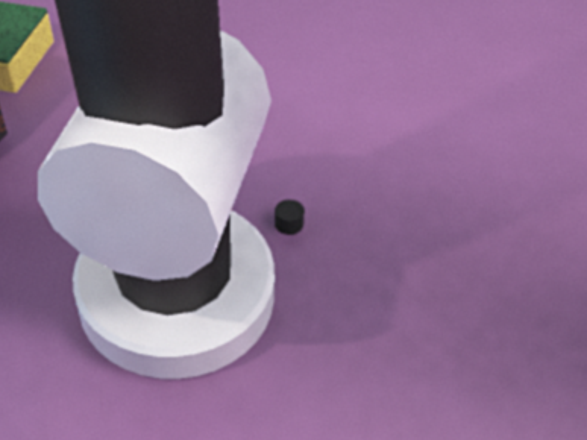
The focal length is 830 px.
What distance separates the point at x=299, y=40 from the camera? Give it in mm. Leave out the unit.
Answer:
836
In three-dimensional space, how far apart are the sponge seen at x=14, y=41 and the cap seen at x=288, y=217? Give it in mm. Leave out the unit.
Answer:
326
From where this photo was taken, how far away is the cap seen at x=288, y=217? Give it in mm. Leave out the unit.
Answer:
649
I'd like to know which is nearer the camera: the point at x=79, y=113 or the sponge seen at x=14, y=41.
Answer:
point at x=79, y=113
nearer the camera? the point at x=58, y=223 or the point at x=229, y=282
Answer:
point at x=58, y=223
Estimate how far from the lens the point at x=152, y=351 is. Give it in mm. Leave out the unit.
Answer:
541
I want to know how far the point at x=213, y=292 is from the camera. Give it in mm. Leave out the unit.
Answer:
562
How far does the point at x=116, y=314 lie from the point of view of this shot? Give it in mm. Leave out the unit.
Answer:
557
